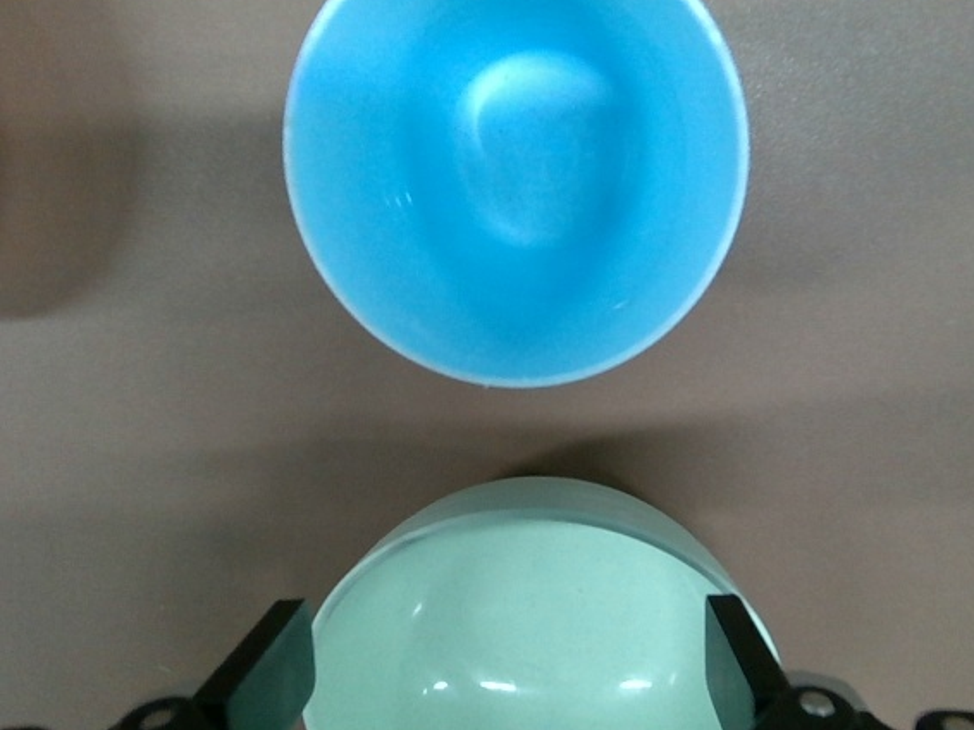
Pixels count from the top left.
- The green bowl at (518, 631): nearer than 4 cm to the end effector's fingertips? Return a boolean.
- false
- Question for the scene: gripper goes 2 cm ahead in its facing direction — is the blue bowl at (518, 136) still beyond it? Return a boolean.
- true
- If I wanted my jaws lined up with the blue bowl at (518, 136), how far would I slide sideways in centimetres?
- right by 0.1 cm
